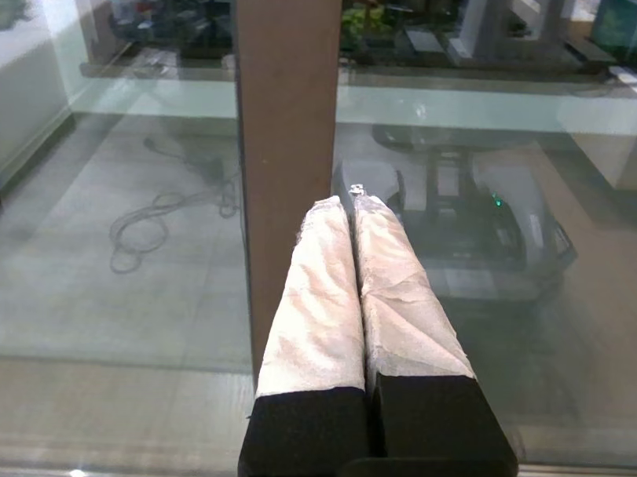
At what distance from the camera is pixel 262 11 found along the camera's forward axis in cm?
22.3

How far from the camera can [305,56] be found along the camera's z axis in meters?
0.23

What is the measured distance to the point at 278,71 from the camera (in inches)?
9.42

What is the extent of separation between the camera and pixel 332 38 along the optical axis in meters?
0.23

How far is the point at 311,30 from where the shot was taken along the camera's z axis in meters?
0.23

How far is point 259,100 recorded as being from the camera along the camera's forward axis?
248 millimetres

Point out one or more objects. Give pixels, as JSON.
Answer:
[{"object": "loose cable", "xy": [151, 218]}]
